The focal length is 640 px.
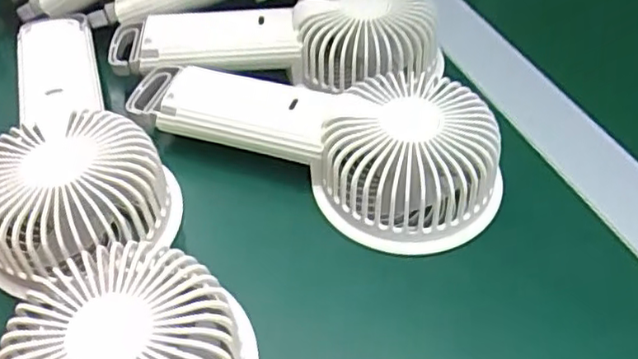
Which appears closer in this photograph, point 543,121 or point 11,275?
point 11,275

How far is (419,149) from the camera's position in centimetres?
27.9

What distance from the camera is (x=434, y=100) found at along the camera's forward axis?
0.907ft

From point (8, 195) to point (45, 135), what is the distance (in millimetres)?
34

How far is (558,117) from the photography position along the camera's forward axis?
3.201 feet

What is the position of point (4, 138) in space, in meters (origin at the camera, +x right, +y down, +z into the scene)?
(-0.133, -0.017, 0.272)

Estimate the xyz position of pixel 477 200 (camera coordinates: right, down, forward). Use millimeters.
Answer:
(70, 9, 284)

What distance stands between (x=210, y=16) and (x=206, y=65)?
0.050 m

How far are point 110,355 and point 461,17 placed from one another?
548 mm

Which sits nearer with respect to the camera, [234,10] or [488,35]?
[234,10]

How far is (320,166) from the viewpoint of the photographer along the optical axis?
0.977 feet

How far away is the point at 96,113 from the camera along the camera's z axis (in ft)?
0.954

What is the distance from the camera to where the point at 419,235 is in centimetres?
28.0

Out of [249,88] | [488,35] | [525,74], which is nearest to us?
[249,88]

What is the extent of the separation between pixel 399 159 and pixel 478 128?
0.038m

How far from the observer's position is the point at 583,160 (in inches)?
40.63

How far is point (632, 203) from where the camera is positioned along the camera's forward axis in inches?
38.71

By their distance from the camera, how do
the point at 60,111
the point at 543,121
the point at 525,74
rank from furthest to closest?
the point at 543,121 → the point at 525,74 → the point at 60,111

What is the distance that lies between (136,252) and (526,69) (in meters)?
0.729

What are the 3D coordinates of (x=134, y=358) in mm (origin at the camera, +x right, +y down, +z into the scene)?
(-60, 59, 209)

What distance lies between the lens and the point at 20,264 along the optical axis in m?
0.256
